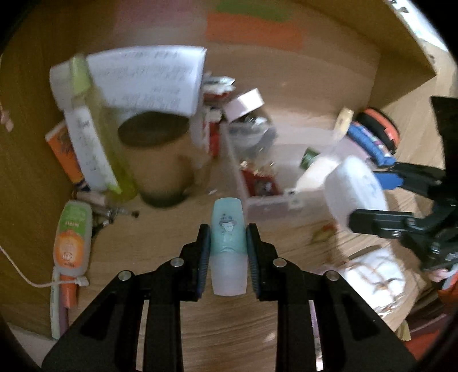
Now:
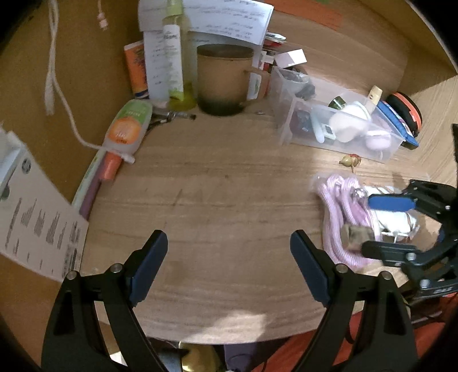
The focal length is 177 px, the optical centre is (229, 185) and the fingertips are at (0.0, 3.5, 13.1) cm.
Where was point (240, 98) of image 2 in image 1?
[183, 185]
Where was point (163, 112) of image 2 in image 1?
[103, 210]
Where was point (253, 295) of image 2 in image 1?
out of view
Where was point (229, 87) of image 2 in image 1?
[165, 178]
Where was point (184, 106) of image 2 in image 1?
[124, 196]
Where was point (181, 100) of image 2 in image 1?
[118, 192]
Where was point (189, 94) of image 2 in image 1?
[127, 182]
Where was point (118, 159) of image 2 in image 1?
[73, 285]
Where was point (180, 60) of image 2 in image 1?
[102, 151]
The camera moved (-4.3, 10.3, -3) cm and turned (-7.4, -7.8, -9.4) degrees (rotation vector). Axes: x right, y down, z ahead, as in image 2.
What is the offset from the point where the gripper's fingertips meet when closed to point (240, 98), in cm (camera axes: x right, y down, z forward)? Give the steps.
Same point in image 1: (183, 185)
Lens distortion: too large to triangulate
Depth ≈ 25.7 cm
Right of the camera ≈ 1.7 cm
Down from the camera ≈ -13.9 cm
From the fingertips = (right, down, depth) − fingertips = (1.7, -13.9, 25.7) − (0.0, 3.5, 13.1) = (1.7, -17.4, 12.6) cm
Between the fingers? no
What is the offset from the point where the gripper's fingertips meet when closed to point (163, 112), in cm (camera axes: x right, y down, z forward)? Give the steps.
Same point in image 1: (103, 210)
Lens distortion: too large to triangulate
Depth ≈ 26.2 cm
Right of the camera ≈ -11.0 cm
Down from the camera ≈ -12.3 cm
From the fingertips = (right, down, depth) − fingertips = (-11.0, -12.3, 26.2) − (0.0, 3.5, 13.1) = (-11.0, -15.8, 13.1) cm
Between the fingers? no
